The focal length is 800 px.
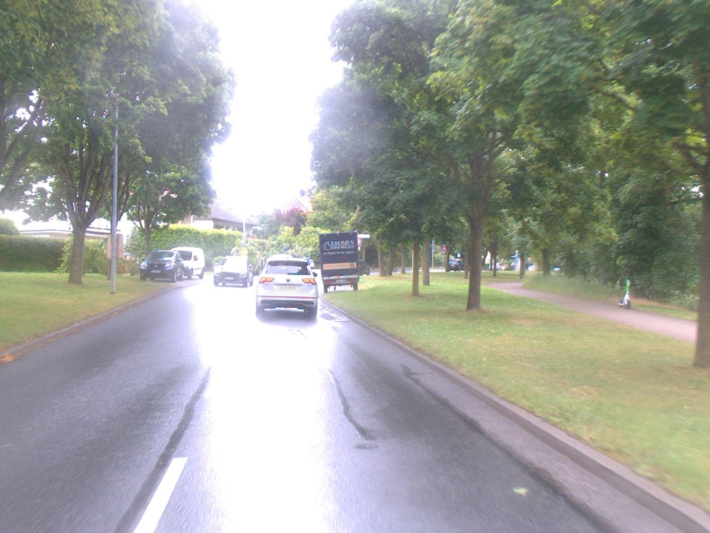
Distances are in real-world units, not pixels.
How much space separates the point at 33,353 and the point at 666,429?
33.5 feet

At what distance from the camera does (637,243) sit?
109ft

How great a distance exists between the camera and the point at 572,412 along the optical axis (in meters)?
7.70

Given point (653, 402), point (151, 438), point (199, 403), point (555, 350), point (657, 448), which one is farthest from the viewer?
point (555, 350)

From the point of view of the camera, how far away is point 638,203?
105 ft

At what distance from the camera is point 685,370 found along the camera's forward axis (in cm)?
1043

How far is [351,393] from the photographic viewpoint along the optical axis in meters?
9.52

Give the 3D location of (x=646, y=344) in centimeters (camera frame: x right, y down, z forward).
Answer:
(554, 141, 1514)

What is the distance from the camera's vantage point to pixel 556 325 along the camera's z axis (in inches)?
744

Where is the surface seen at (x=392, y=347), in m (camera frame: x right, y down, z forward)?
(0.70, 1.45, 15.08)

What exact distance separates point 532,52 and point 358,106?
11057 mm

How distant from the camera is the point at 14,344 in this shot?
1328 cm

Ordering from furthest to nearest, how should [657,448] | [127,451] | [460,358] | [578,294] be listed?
[578,294], [460,358], [127,451], [657,448]

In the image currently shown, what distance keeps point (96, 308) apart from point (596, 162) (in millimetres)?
13802

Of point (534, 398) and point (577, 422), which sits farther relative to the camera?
point (534, 398)

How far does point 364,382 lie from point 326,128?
34.2 ft

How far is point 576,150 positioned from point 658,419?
13.7 metres

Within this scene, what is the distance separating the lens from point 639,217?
31.6 m

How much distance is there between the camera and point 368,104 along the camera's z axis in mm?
19929

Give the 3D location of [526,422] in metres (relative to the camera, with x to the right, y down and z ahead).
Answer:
(1.66, 1.44, 7.70)

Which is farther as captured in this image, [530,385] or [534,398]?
[530,385]

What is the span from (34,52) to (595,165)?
14273mm
